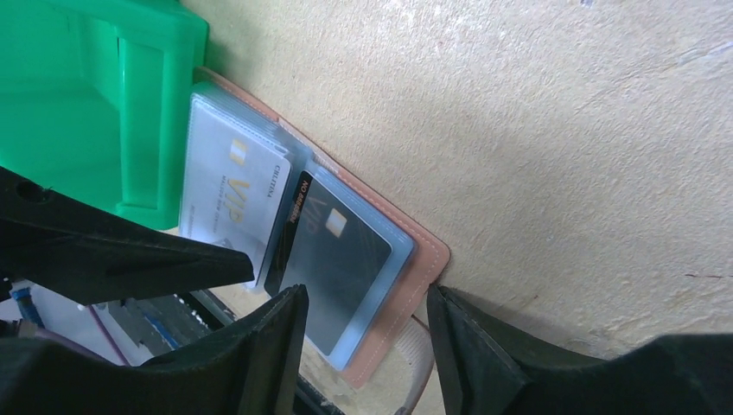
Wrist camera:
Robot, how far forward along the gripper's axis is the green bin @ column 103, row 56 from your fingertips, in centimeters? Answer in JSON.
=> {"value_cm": 17.6}
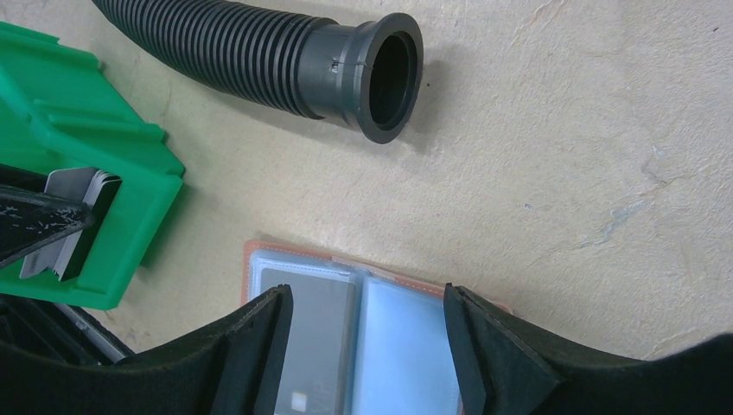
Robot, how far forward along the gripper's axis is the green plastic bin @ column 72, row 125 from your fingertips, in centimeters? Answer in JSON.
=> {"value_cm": 9.7}
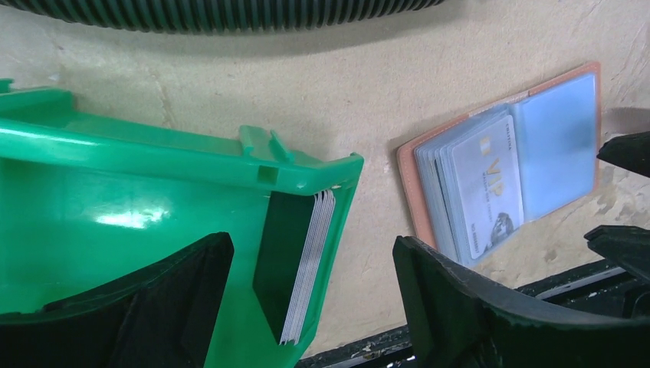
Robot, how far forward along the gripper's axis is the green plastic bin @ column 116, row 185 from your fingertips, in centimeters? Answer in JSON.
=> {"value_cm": 3.6}
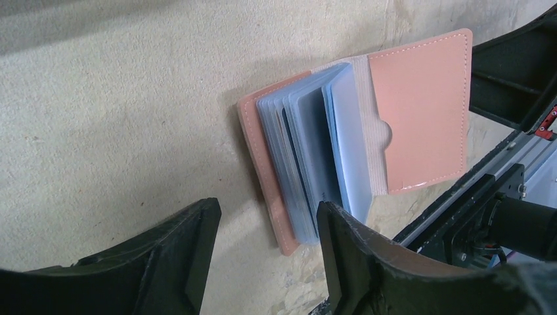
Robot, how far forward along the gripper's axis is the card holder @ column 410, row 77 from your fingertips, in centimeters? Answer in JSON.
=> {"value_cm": 7.0}
